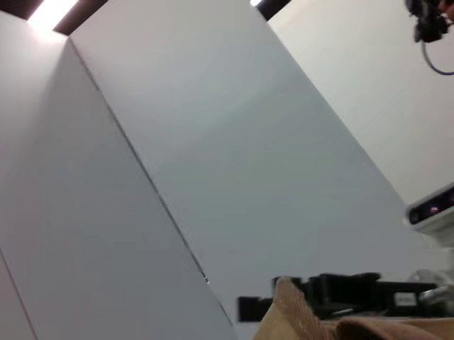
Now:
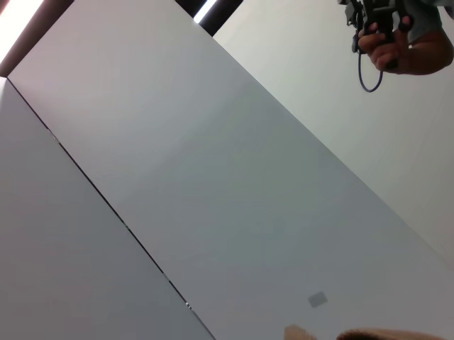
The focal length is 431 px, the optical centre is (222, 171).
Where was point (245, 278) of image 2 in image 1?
[263, 261]
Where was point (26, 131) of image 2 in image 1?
[80, 91]
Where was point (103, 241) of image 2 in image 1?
[135, 204]
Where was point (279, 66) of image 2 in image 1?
[329, 61]
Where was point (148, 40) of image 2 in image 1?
[205, 20]
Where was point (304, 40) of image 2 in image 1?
[359, 38]
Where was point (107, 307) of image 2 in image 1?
[132, 265]
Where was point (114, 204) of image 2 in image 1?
[150, 172]
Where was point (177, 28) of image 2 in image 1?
[235, 11]
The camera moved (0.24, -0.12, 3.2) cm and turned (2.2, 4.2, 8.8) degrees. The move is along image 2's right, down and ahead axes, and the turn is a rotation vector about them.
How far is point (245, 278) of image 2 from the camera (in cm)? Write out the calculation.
Match in image 1: (263, 261)
Lens distortion: small
Without the rotation = (263, 261) rotated by (-2.2, -4.2, -8.8) degrees = (246, 273)
Shift in y = 273 - 278 = -5 px, too small to triangulate
Depth by eye ≈ 80.4 cm
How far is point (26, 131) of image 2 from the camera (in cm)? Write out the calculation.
Match in image 1: (80, 91)
Lens distortion: small
Without the rotation = (80, 91) rotated by (-2.2, -4.2, -8.8) degrees = (35, 132)
Shift in x = 35 - 26 = 9 px, too small to triangulate
Depth by eye ≈ 87.6 cm
